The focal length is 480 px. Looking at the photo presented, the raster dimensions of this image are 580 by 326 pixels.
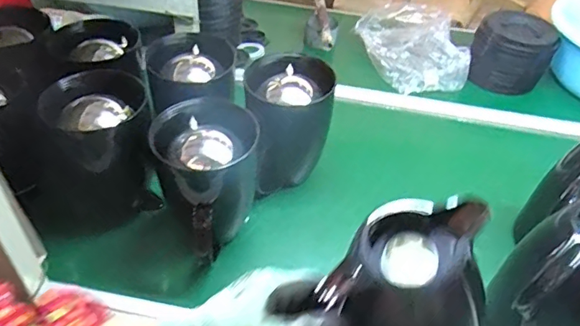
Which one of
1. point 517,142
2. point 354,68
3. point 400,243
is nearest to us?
point 400,243

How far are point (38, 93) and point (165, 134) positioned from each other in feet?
0.560

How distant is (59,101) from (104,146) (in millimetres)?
90

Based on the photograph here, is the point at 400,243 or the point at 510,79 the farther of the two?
the point at 510,79

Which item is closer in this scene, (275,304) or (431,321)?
(275,304)

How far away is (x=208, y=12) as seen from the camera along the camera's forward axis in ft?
3.220

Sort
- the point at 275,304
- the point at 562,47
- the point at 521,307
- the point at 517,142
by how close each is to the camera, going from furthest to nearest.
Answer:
the point at 562,47 → the point at 517,142 → the point at 521,307 → the point at 275,304

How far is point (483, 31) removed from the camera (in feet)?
3.284

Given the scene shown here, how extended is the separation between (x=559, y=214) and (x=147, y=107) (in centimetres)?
53.6

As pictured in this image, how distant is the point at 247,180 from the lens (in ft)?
2.071

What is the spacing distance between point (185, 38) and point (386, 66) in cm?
45.8

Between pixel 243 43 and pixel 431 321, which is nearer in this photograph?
pixel 431 321

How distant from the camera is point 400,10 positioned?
1.144 meters

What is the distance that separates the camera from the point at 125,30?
2.446 ft

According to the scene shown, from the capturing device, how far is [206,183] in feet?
1.947

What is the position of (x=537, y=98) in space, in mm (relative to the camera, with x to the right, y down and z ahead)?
(552, -144, 1078)

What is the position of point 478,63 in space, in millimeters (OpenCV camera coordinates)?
(397, -210, 1014)

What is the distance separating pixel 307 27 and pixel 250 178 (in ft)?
1.958

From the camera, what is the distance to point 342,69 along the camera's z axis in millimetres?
1240

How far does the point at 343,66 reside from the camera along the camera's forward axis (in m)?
1.238

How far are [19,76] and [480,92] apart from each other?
92.8 centimetres

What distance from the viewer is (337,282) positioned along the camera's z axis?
344 millimetres

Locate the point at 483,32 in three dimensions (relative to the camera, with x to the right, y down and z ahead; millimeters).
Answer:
(400, -270, 1001)
